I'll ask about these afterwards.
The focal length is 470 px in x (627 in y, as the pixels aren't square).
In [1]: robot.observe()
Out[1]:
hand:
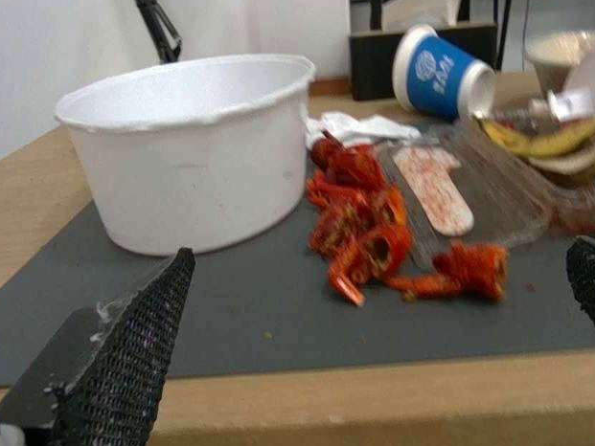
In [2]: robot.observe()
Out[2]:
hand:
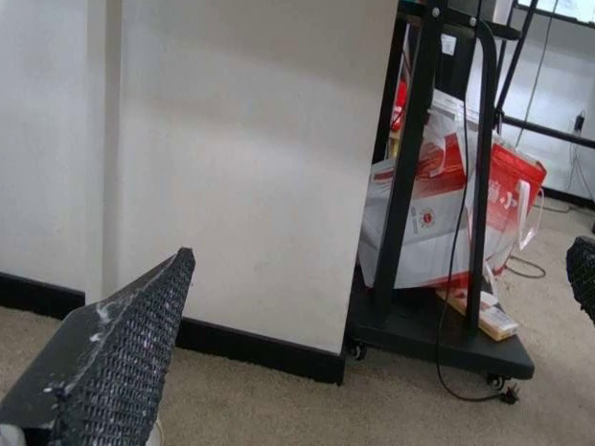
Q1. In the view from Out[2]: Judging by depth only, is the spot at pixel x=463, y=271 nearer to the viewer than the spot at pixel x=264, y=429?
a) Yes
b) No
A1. b)

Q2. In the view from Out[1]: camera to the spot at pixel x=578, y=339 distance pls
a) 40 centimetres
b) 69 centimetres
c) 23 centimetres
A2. c)

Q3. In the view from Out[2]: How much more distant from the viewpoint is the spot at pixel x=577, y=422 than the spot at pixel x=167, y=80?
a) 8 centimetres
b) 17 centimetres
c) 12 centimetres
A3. b)

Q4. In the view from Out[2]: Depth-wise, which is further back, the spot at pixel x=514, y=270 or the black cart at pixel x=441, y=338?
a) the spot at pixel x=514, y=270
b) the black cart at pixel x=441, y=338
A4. a)

